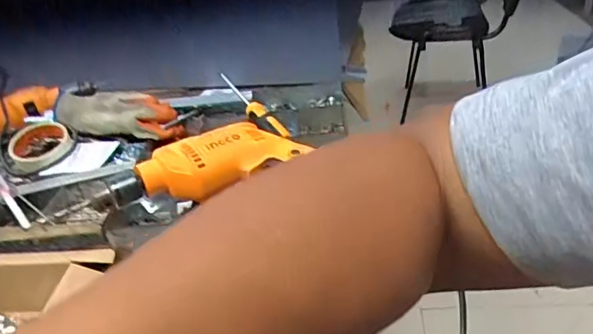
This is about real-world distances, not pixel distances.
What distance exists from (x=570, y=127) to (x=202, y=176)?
1.448ft

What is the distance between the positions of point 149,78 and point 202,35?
11.71 inches

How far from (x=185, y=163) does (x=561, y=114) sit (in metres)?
0.445

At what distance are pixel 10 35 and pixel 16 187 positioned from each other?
0.540m

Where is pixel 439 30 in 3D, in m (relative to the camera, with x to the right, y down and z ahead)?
(0.517, -0.495, 1.811)

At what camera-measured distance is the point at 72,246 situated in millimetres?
648

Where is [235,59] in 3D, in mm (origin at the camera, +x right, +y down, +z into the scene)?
(-117, -208, 965)

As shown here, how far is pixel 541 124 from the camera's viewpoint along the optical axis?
8.60 inches

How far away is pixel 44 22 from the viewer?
104.3 cm

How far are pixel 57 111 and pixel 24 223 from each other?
23.4 centimetres

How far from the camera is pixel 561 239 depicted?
0.692ft

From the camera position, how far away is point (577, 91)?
0.721ft

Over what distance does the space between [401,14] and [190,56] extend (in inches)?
50.76

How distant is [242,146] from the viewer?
0.620 m

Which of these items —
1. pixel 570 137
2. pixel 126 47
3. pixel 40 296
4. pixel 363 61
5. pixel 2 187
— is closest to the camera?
pixel 570 137

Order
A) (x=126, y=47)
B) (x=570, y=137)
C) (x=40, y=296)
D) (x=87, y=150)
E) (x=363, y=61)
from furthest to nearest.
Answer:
(x=363, y=61) > (x=126, y=47) > (x=87, y=150) > (x=40, y=296) > (x=570, y=137)

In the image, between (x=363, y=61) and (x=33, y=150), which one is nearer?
(x=33, y=150)

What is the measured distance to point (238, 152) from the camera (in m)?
0.611

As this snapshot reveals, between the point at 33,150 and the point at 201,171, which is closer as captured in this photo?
the point at 201,171

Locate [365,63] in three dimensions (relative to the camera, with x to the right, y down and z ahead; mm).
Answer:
(210, -316, 1525)

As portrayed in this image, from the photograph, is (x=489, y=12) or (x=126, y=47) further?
(x=489, y=12)

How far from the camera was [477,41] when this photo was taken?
1863mm

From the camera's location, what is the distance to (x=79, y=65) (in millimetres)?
1114
